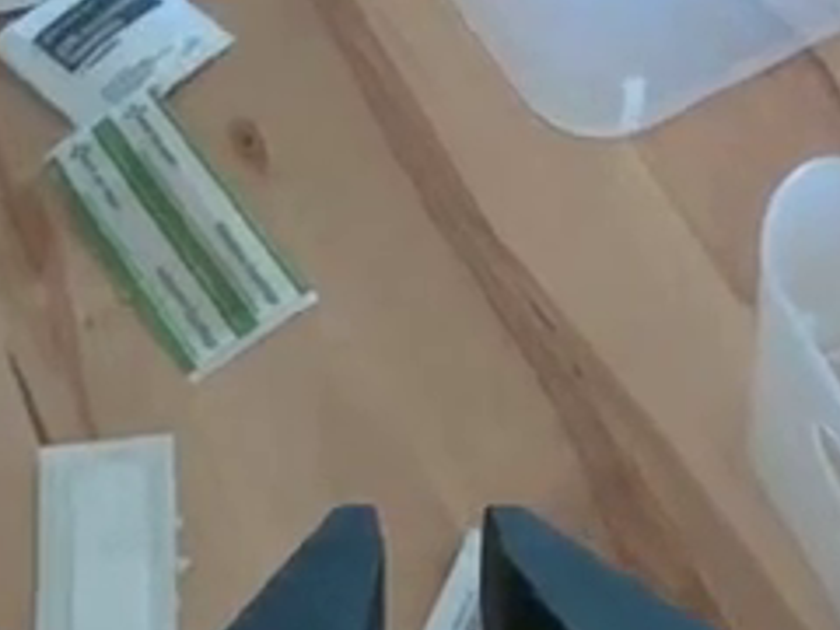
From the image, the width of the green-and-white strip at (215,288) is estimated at 0.04m.
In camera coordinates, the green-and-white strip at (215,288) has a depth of 0.31m.
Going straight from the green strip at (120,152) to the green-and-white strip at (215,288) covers 0.06m.
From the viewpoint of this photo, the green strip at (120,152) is 0.33m away.
